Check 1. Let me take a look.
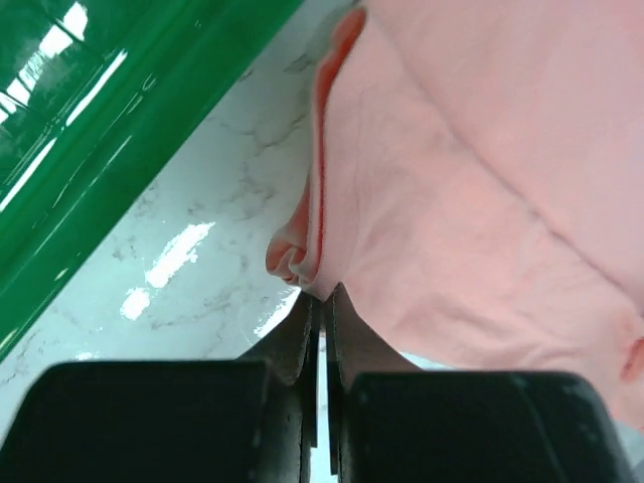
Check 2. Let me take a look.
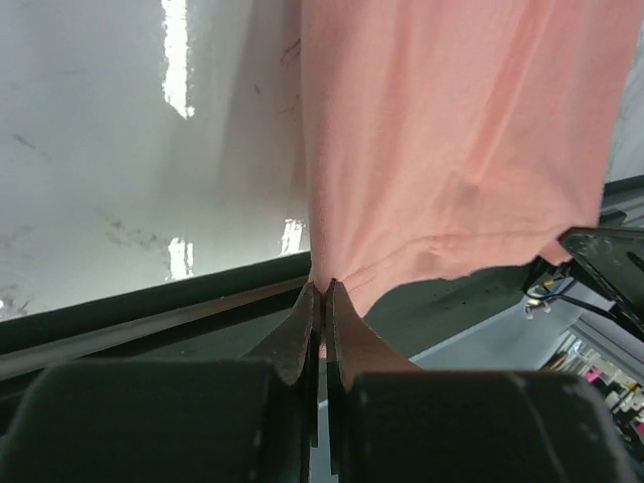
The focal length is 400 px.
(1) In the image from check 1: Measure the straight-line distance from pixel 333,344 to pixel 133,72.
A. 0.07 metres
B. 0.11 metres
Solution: B.
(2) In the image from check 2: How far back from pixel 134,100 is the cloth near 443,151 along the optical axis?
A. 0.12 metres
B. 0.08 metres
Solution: B.
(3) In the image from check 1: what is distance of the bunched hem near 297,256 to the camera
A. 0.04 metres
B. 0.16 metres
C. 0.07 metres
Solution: B.
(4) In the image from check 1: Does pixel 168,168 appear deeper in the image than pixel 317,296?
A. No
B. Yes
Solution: B.
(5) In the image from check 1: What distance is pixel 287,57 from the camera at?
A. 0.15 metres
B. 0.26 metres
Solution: A.
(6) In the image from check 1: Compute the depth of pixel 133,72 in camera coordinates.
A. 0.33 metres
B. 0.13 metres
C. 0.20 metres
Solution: B.
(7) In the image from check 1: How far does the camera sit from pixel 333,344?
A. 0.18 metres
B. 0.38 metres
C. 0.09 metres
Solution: C.
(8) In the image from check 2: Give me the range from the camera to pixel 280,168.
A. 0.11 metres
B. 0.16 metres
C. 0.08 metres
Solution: B.
